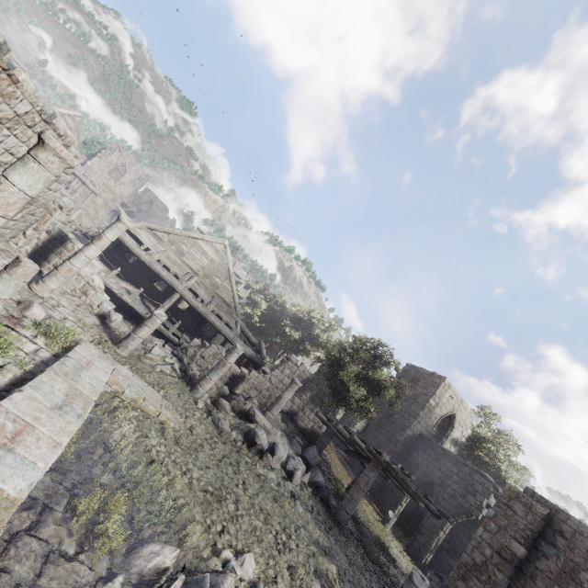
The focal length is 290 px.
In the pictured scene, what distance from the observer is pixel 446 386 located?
2327 centimetres

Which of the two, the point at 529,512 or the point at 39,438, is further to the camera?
the point at 529,512

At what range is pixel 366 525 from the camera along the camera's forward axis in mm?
15227

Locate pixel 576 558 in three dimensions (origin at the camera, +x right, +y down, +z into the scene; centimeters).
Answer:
(857, 802, 892)

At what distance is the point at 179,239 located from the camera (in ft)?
62.2

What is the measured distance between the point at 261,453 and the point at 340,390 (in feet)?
28.0

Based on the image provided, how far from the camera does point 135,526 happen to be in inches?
225

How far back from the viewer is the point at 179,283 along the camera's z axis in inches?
659

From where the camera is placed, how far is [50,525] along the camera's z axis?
4.46 m

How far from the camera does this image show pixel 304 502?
35.4ft

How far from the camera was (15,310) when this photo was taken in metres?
8.42

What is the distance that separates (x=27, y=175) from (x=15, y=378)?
4067mm

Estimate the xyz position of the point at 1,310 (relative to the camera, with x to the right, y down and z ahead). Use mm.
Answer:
(-7823, 454, 7859)

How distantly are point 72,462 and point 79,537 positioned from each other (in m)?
1.54

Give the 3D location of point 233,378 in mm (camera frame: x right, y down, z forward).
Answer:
(-3257, 4600, 15914)

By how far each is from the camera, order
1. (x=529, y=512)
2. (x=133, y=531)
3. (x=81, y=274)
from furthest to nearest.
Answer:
(x=81, y=274) → (x=529, y=512) → (x=133, y=531)

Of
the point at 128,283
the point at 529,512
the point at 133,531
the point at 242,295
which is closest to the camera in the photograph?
the point at 133,531

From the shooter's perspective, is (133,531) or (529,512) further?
(529,512)

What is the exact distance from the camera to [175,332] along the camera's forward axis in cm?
1767

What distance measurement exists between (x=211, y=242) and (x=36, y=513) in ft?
54.3

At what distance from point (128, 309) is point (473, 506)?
76.7ft

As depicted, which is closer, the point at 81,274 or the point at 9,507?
the point at 9,507

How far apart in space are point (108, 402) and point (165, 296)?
1095 centimetres
